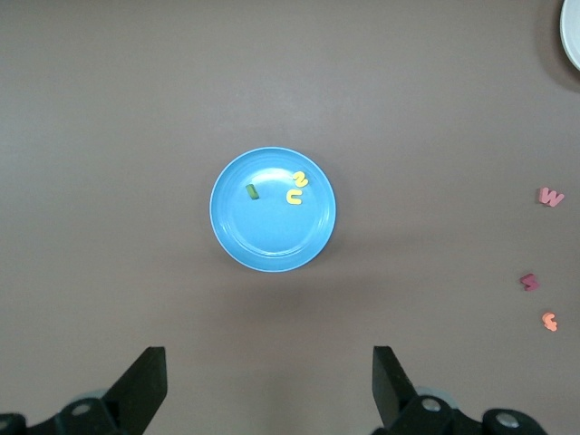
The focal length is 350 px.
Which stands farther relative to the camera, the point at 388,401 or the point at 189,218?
the point at 189,218

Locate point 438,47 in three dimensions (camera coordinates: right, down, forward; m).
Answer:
(0.221, -0.264, 0.528)

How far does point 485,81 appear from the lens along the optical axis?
0.534 meters

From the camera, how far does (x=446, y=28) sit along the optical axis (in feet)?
1.719

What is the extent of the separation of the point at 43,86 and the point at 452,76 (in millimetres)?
640

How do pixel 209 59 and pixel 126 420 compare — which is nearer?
pixel 126 420

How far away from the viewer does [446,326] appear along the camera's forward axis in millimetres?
595

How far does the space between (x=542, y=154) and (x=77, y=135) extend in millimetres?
742

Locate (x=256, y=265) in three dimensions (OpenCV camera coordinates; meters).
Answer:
(-0.057, 0.070, 0.564)

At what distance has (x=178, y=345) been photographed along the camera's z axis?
2.010 feet

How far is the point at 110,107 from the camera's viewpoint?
1.818 ft

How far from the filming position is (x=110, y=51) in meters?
0.541

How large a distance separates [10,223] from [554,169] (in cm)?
89.5

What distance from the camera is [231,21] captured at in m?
0.530

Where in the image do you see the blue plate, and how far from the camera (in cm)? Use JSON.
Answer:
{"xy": [272, 241], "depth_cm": 57.1}

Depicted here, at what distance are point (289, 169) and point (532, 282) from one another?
17.31 inches

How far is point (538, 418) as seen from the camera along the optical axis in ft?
2.021
